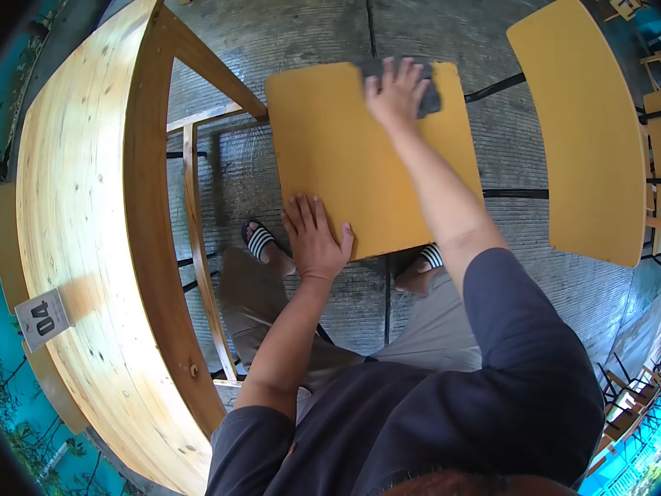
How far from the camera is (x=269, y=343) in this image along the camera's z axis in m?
0.342

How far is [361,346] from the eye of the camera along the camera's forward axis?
40.50 inches

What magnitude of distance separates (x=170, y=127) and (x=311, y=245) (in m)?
0.799

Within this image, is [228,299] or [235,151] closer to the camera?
[228,299]

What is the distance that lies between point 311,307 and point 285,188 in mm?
242

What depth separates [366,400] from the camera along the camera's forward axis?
28.7 cm

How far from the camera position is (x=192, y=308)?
103.9 centimetres

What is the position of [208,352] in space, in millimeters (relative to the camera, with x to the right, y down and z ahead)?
(-685, 576, 1214)

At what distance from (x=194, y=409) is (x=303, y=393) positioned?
219mm

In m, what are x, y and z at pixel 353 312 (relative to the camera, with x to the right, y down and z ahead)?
(0.094, 0.265, 1.013)

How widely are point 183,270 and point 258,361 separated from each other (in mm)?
876

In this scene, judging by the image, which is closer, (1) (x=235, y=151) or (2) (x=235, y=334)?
(2) (x=235, y=334)

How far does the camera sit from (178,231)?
0.974 m

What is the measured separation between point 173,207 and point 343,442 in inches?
41.96

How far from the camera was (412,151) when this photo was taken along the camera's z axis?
0.377 m

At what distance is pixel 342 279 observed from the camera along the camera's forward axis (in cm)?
97.6

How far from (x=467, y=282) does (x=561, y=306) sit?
1.309m

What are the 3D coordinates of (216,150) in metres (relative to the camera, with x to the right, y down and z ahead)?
(-0.469, -0.389, 0.904)

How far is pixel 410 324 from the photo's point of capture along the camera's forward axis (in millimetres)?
534

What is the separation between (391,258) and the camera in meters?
0.958
